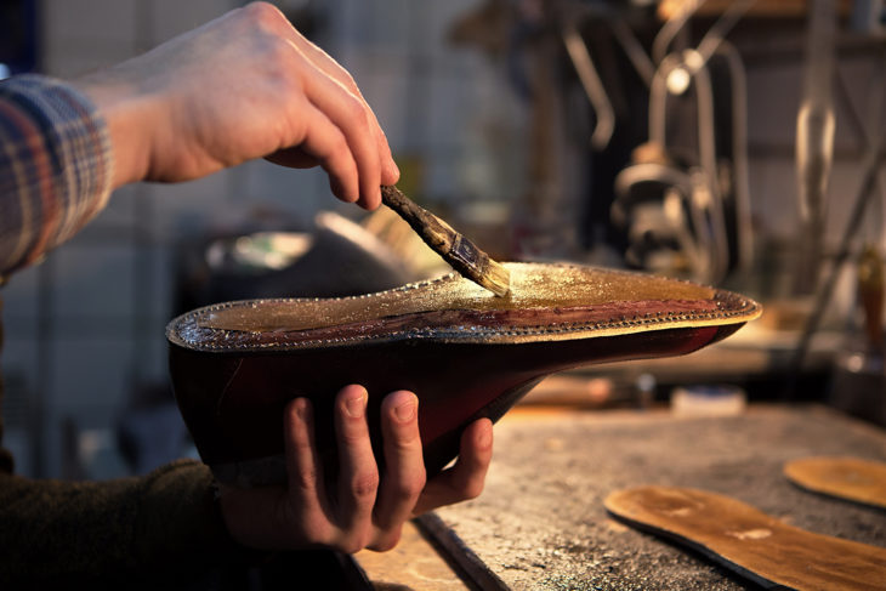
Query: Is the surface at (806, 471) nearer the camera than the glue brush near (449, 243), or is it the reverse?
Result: the glue brush near (449, 243)
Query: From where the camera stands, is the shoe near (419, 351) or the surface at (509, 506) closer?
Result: the shoe near (419, 351)
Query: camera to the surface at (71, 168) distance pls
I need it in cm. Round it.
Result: 53cm
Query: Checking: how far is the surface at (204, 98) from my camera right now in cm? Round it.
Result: 56cm
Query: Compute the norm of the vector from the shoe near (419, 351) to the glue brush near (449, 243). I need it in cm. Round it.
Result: 7cm
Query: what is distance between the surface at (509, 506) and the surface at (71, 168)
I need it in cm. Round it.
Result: 37cm
